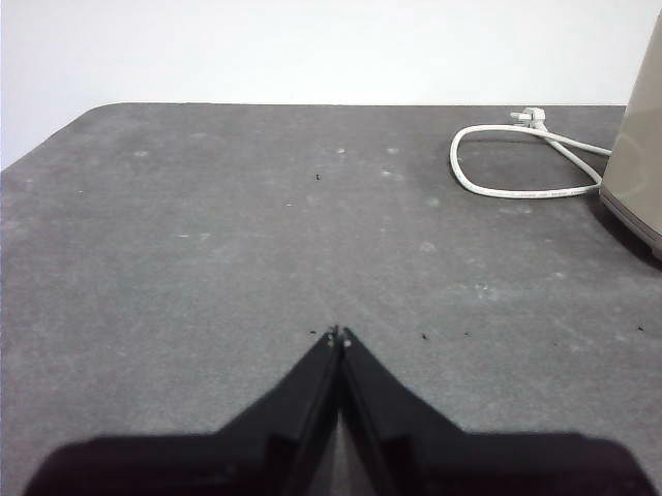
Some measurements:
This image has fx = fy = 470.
1. Camera-to-pixel column 368, row 355 range?
A: 109mm
B: 213mm
A
2. Okay, pixel column 290, row 135 versus pixel column 552, row 288: which one's closer to the camera?
A: pixel column 552, row 288
B: pixel column 290, row 135
A
3. At what distance from the camera does pixel column 322, row 19 appear?
A: 411mm
B: 683mm
B
